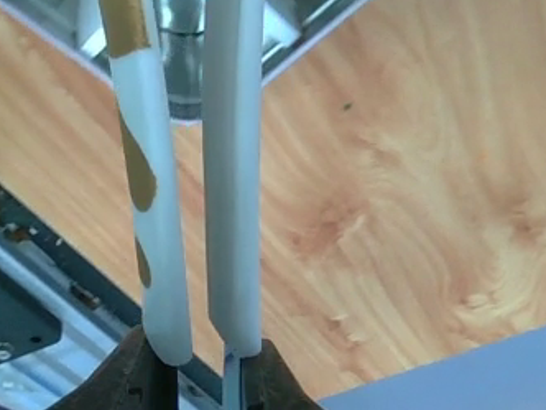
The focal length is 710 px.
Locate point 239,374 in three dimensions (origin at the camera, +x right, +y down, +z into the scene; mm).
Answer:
(-6, 28, 114)

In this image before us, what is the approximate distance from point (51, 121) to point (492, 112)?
0.620 ft

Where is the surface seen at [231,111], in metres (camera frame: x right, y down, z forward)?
(-0.007, -0.014, 0.111)

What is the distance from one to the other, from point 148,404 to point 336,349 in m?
0.347

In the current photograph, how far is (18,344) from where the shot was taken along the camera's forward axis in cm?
39.3

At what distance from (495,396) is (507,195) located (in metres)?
0.186

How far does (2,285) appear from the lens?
35.6cm

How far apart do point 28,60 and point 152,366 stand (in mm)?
189

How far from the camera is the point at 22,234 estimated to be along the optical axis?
0.365 meters

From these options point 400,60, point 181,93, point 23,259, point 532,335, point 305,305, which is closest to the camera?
point 181,93

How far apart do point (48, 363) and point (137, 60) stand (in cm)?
35.5

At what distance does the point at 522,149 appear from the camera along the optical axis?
334 mm

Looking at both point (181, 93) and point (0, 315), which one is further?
point (0, 315)

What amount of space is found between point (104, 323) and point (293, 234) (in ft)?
0.441

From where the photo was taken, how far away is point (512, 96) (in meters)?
0.311

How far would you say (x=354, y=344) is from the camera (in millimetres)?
438

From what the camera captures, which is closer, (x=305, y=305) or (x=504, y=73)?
(x=504, y=73)

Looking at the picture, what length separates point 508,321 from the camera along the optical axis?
0.437 m

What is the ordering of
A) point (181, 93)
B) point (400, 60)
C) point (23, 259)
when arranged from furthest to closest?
point (23, 259), point (400, 60), point (181, 93)

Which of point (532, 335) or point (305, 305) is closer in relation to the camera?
point (305, 305)

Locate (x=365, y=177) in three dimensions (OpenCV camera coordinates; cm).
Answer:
(4.3, -1.2, 33.6)

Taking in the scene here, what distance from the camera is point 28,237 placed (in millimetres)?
368

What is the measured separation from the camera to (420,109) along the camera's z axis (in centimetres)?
31.1
